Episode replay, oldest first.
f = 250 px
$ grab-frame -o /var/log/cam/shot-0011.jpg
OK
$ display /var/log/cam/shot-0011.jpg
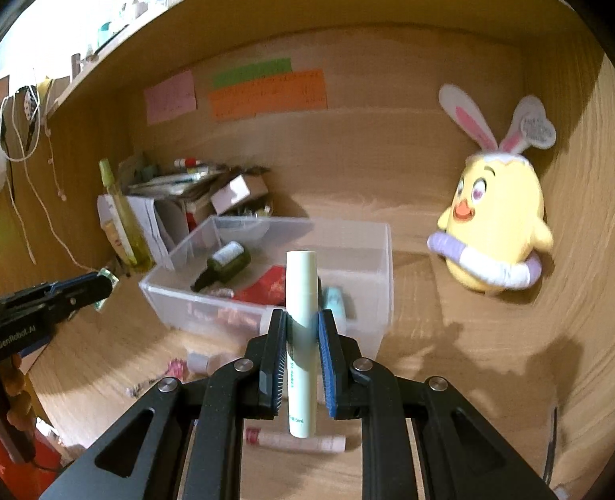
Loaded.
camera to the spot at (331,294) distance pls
11.1 inches
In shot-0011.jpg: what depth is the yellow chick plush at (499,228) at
8.0 inches
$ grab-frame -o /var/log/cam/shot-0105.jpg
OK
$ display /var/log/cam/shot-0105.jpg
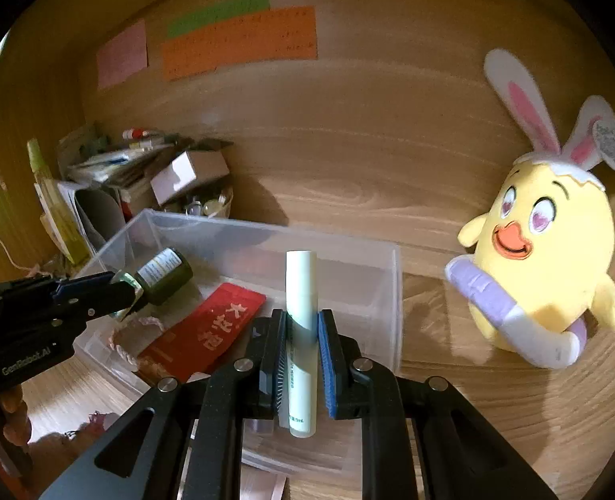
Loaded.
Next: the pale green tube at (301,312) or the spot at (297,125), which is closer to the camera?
the pale green tube at (301,312)
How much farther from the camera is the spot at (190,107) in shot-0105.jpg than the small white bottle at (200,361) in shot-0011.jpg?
1.7 inches
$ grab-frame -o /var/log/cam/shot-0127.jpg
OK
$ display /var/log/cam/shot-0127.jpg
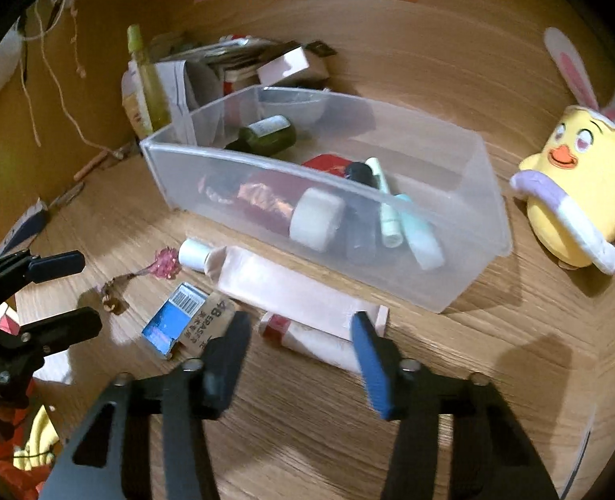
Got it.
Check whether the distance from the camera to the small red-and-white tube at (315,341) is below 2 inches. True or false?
false
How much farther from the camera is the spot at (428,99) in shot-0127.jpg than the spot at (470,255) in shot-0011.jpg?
1.4 inches
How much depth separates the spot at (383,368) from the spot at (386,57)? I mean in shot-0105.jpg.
4.0 inches
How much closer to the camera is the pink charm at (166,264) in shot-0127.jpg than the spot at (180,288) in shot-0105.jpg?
2.7 inches
